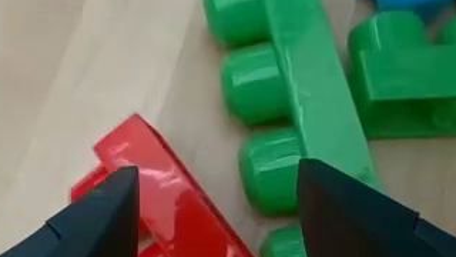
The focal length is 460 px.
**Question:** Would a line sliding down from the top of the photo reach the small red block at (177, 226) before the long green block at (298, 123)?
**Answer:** No.

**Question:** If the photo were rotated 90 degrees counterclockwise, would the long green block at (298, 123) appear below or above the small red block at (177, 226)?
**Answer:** Above.

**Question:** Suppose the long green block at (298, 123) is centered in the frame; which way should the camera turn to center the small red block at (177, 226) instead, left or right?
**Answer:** Left.

